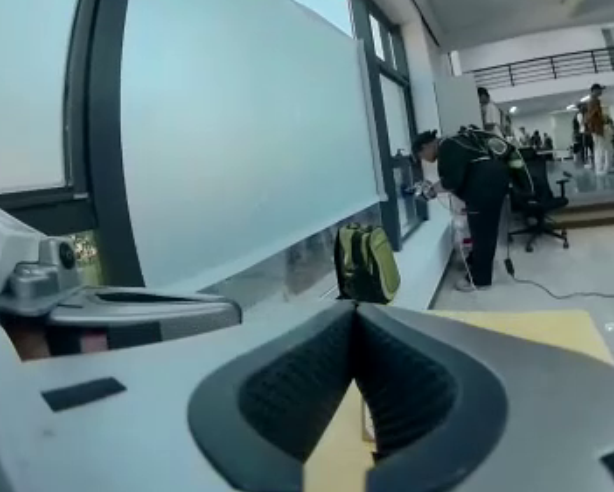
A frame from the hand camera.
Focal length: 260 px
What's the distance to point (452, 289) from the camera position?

Maybe 1877 millimeters.

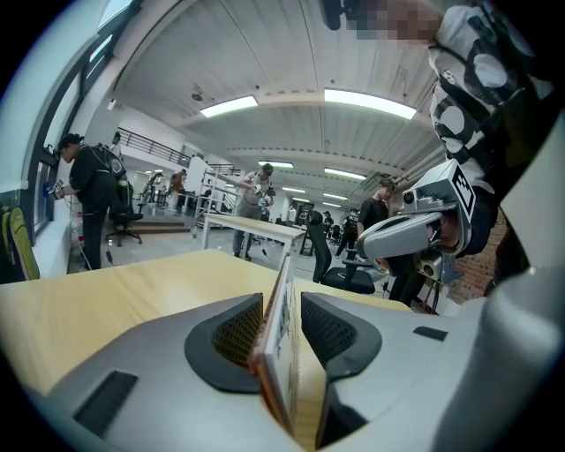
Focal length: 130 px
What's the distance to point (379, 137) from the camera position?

Maybe 2004 millimeters.

